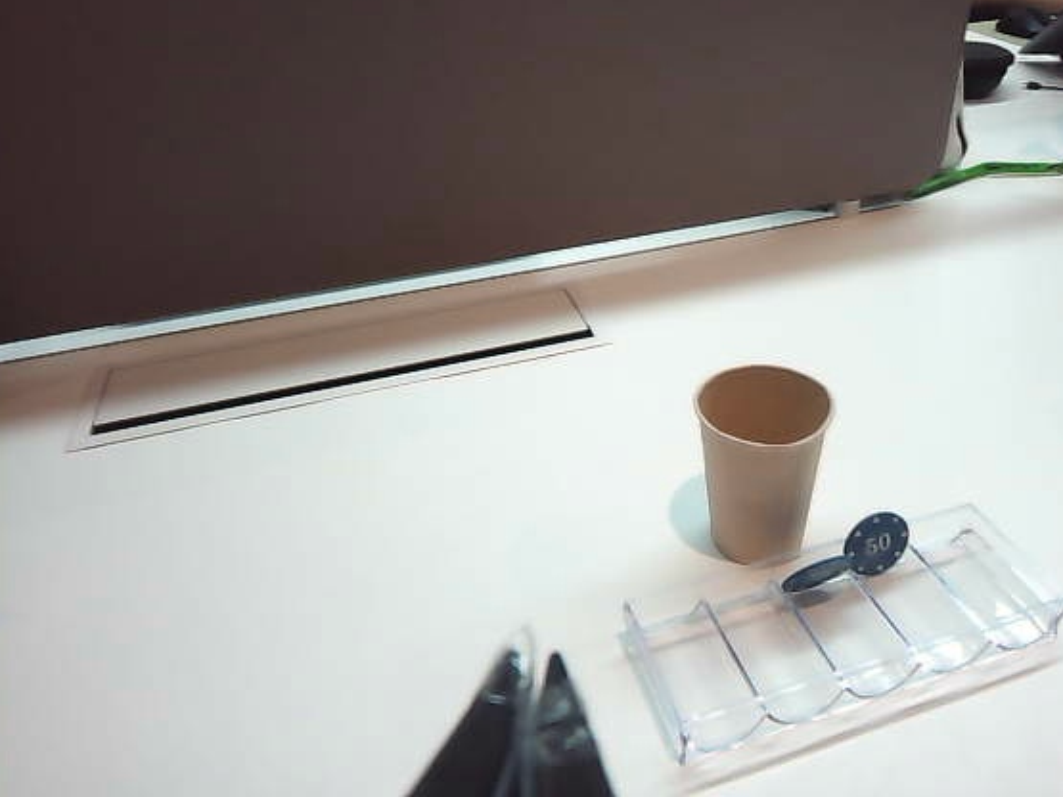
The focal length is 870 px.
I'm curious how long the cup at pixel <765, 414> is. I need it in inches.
4.1
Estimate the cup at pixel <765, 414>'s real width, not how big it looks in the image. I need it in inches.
2.3
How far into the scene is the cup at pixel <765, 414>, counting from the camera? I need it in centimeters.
49.4
